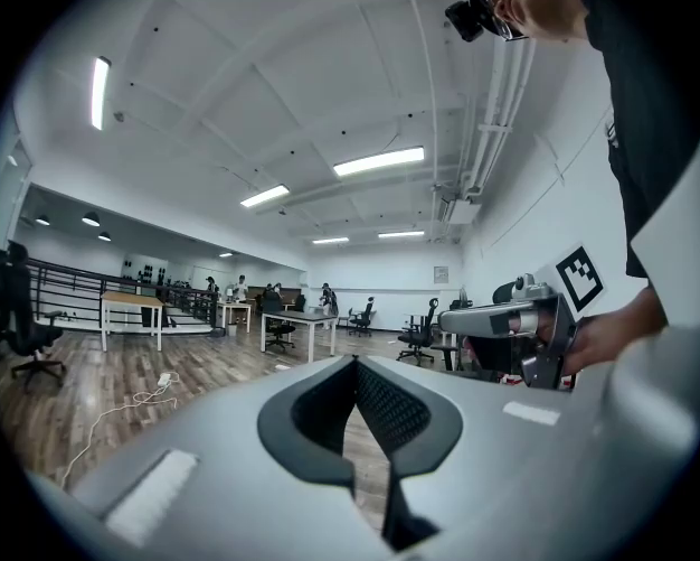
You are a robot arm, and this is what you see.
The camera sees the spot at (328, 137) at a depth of 219.1 cm.
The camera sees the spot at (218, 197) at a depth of 319.6 cm.
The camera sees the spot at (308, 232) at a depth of 540.0 cm.
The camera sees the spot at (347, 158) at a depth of 260.3 cm.
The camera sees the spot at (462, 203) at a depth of 254.2 cm.
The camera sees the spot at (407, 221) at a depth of 425.6 cm.
